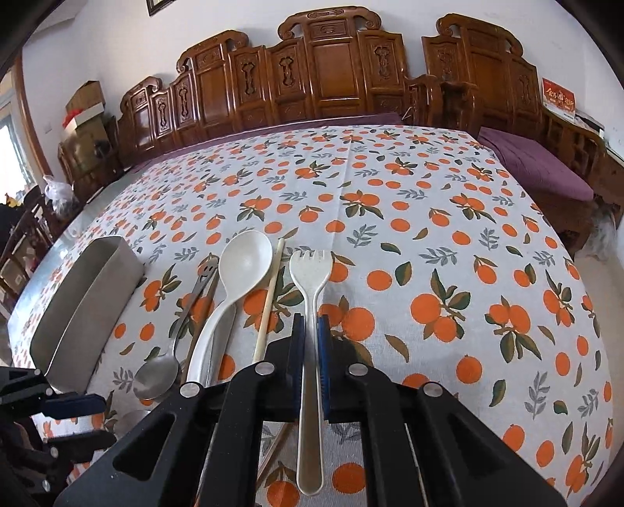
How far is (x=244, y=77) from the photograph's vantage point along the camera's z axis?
989mm

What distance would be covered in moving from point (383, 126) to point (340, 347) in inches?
22.20

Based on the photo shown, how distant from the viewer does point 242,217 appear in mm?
296

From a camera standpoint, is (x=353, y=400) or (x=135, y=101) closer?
(x=353, y=400)

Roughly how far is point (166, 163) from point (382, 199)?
28.55 inches

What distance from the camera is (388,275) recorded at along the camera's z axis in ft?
0.65

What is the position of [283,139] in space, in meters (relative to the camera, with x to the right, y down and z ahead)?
(-0.065, -0.292, 0.513)

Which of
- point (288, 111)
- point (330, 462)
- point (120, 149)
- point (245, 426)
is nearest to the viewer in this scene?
point (245, 426)

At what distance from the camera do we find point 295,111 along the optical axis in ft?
3.47

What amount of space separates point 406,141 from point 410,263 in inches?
13.24

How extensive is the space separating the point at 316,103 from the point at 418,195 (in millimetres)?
1038

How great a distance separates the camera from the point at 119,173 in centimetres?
135.0

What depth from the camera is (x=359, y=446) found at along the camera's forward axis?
111mm

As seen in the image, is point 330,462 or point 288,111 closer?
point 330,462

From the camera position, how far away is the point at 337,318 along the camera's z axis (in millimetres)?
177

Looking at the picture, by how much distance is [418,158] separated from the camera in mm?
347

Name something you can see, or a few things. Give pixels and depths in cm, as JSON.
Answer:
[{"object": "tablecloth", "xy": [429, 234], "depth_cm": 22.2}, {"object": "white plastic fork", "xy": [311, 312], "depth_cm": 13.4}]

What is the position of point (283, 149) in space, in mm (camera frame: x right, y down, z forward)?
(-57, -238, 460)
